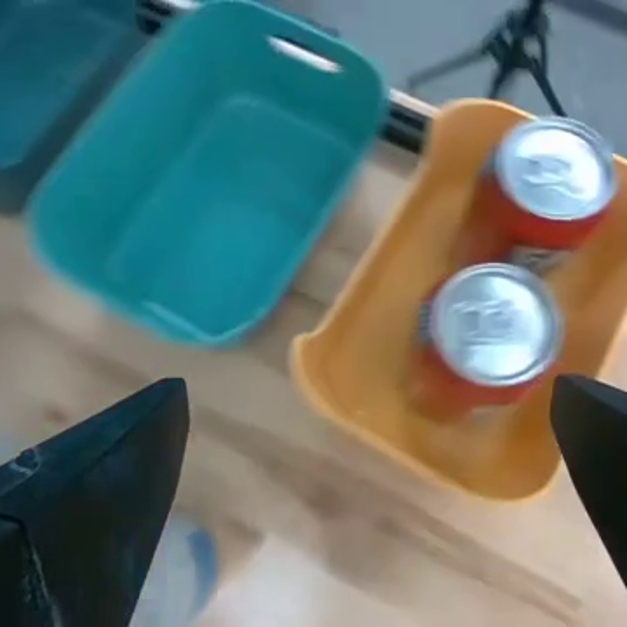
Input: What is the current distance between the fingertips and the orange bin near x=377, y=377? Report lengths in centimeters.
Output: 25.4
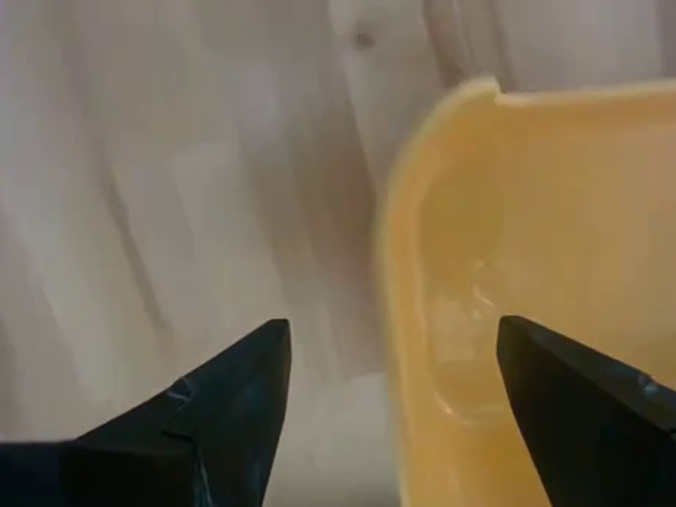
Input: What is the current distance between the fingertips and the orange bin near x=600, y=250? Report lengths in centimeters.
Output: 10.9
